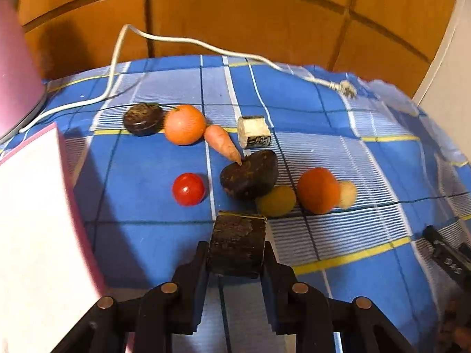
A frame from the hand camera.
Operator: Which direction, right or left, would you tug the dark round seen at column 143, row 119 to get it nearer the middle of the image?
Robot: right
Operator: If the image centre were the origin and the x-axis pointed right, would the dark round's x value be negative or positive?
Robot: negative
